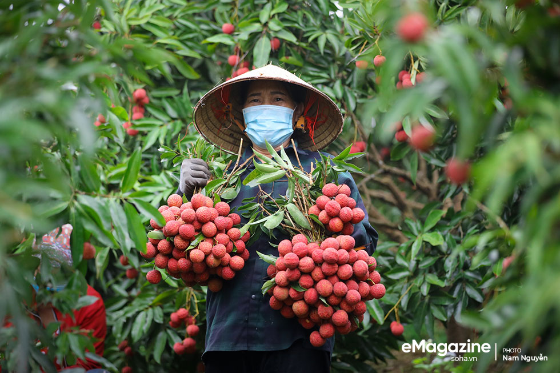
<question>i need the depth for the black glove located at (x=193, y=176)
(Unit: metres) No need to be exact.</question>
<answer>2.2 meters</answer>
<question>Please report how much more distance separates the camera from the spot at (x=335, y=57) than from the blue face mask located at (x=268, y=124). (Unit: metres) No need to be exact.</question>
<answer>0.8 meters</answer>
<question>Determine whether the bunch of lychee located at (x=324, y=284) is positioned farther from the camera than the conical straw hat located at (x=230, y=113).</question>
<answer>no</answer>
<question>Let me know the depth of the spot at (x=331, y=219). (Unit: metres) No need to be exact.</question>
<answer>2.1 meters</answer>
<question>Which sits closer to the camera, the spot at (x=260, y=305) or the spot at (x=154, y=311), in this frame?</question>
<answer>the spot at (x=260, y=305)</answer>
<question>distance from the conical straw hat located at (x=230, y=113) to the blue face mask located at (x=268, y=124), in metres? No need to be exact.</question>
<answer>0.2 meters</answer>
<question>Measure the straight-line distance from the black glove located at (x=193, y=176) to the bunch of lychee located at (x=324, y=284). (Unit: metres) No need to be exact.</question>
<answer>0.5 meters</answer>
